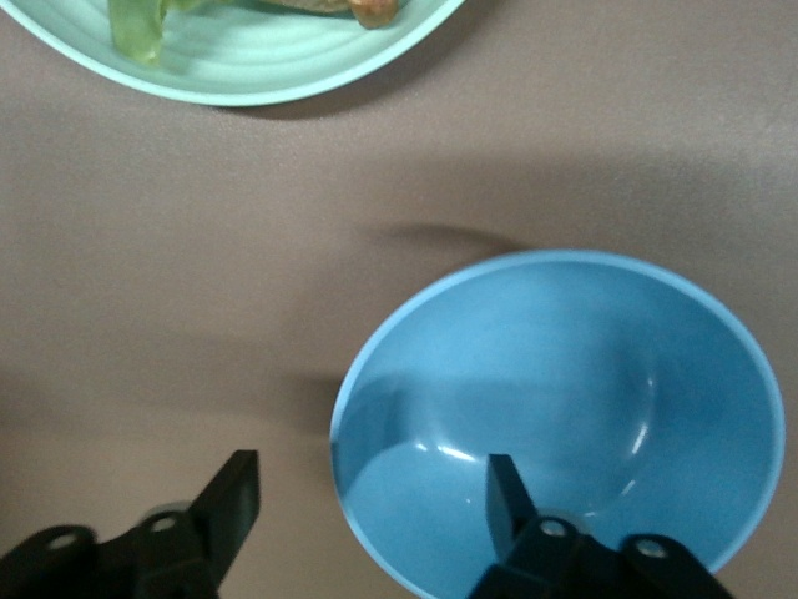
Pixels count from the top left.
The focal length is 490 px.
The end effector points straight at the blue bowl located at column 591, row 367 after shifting 8.4 centimeters to the right and 3.6 centimeters up.
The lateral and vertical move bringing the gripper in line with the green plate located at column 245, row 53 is 4.3 centimeters to the left and 14.6 centimeters up.
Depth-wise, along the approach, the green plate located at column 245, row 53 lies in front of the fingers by 0.9 centimeters.
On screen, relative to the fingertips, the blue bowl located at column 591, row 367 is higher.
